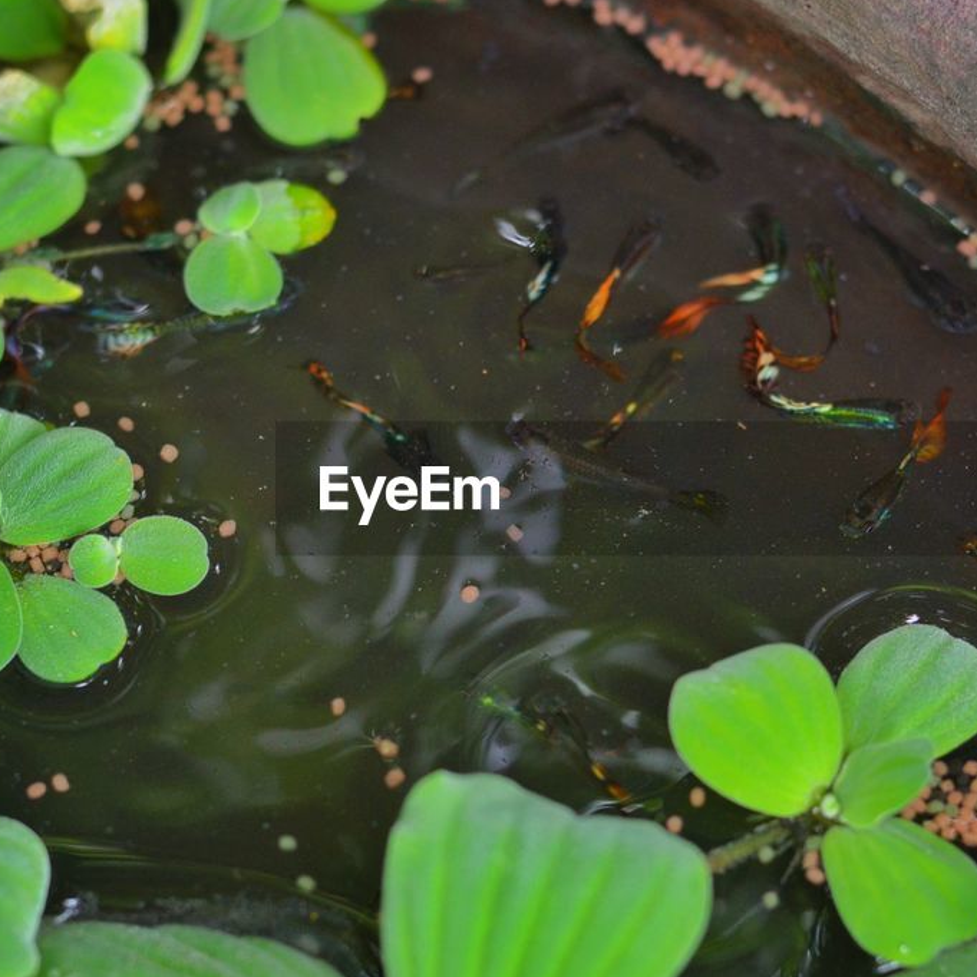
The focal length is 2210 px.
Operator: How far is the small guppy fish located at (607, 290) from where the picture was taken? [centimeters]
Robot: roughly 37.9 centimeters
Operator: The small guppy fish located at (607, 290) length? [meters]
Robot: roughly 0.027 meters
